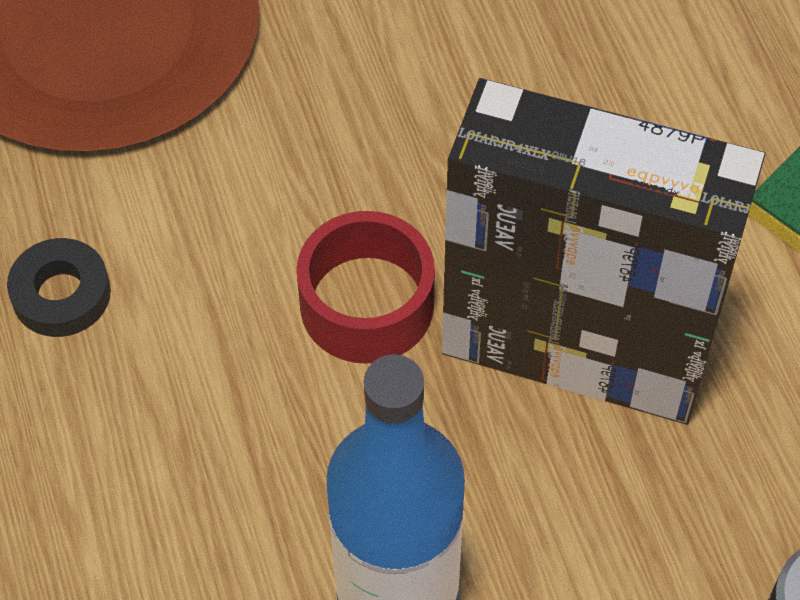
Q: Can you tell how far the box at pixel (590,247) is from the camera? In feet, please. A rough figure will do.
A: 4ft.
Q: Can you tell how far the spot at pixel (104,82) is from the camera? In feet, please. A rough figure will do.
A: 5ft.
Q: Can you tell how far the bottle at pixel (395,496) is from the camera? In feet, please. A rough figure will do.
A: 3ft.
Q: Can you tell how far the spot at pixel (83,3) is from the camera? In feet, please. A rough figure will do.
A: 5ft.
